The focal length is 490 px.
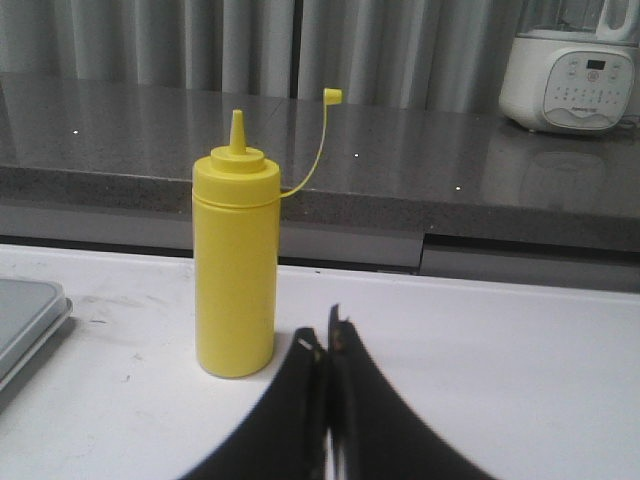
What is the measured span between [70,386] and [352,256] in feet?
1.027

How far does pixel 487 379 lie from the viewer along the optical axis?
1.339 feet

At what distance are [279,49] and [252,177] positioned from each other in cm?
81.9

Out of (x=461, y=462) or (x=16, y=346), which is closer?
(x=461, y=462)

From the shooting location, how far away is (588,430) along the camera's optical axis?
14.26 inches

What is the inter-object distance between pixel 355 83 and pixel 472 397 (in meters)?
0.828

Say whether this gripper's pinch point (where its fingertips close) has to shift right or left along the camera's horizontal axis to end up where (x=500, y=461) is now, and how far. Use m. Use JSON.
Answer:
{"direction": "right", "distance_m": 0.119}

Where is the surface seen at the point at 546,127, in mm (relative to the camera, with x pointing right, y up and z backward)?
(415, 183, -897)

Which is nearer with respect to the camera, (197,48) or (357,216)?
(357,216)

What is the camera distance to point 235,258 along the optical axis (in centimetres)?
33.8

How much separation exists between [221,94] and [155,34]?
192 millimetres

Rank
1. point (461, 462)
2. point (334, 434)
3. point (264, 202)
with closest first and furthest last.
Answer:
point (461, 462), point (334, 434), point (264, 202)

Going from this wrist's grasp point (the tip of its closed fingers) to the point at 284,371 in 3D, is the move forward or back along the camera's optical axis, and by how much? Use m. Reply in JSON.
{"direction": "back", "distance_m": 0.026}

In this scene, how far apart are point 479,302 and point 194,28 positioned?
84.9 centimetres

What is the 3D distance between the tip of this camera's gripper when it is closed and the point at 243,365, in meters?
0.280

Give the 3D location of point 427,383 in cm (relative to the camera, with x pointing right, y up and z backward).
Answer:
(8.9, -12.5, -39.8)

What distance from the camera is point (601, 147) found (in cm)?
85.8

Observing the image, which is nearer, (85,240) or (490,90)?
(85,240)

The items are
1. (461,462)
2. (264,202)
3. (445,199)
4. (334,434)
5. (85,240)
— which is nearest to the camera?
(461,462)

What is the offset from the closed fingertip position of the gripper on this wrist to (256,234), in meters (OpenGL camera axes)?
(-0.045, 0.028, -0.223)

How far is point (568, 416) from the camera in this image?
0.374 m

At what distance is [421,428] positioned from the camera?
0.073 metres

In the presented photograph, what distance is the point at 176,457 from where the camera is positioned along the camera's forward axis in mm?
315

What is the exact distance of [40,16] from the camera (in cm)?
107.3

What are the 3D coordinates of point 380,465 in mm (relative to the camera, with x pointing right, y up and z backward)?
(8, -30, -63)

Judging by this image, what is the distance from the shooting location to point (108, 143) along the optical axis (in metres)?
0.629
